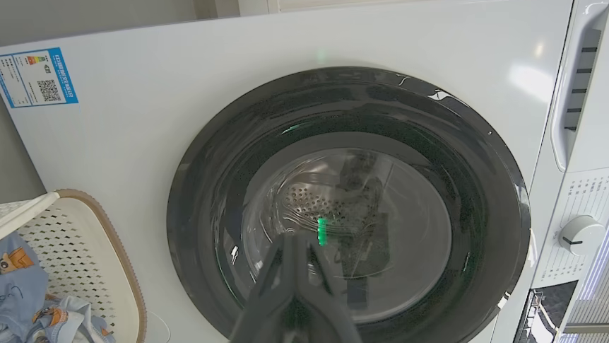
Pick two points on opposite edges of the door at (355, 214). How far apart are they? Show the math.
Real span ~ 43.6 cm
Edge pixels: (176, 171), (523, 256)
Apparent span = sqrt((523 - 176)**2 + (256 - 171)**2) = 357 px
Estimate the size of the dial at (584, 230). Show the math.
Real span ~ 5.1 cm
Edge pixels: (570, 251), (593, 218)
Apparent span = sqrt((593 - 570)**2 + (251 - 218)**2) = 40 px
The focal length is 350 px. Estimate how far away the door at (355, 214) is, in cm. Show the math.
Distance = focal length * real span / apparent span = 350 * 43.6 / 357 = 42.7 cm
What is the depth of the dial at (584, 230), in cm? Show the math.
Distance = focal length * real span / apparent span = 350 * 5.1 / 40 = 44.6 cm
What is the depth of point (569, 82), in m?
0.360
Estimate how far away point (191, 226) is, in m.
0.456
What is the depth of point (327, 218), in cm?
51.7
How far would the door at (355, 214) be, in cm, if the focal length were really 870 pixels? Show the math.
Distance = focal length * real span / apparent span = 870 * 43.6 / 357 = 106.3 cm
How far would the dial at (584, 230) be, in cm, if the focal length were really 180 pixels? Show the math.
Distance = focal length * real span / apparent span = 180 * 5.1 / 40 = 22.9 cm
